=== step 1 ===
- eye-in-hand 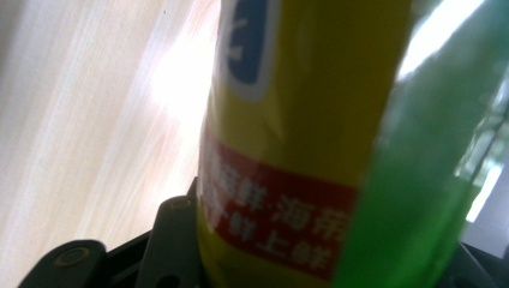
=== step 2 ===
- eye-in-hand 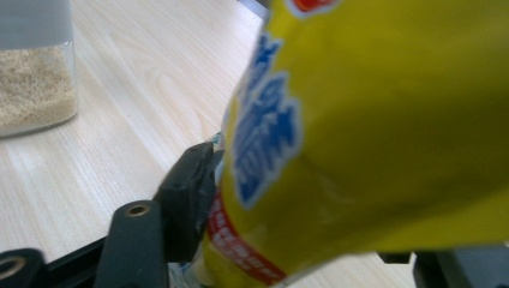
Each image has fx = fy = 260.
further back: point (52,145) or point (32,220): Point (52,145)
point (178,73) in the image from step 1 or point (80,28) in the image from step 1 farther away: Point (178,73) in the image from step 1
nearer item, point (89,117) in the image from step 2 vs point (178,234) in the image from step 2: Point (178,234) in the image from step 2
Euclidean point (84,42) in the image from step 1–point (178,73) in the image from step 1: 102 millimetres
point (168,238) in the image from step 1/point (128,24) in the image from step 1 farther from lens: Point (128,24) in the image from step 1
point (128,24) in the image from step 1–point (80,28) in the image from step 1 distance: 36 millimetres
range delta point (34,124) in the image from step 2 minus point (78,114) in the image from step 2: -31 millimetres
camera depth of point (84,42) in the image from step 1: 167 millimetres
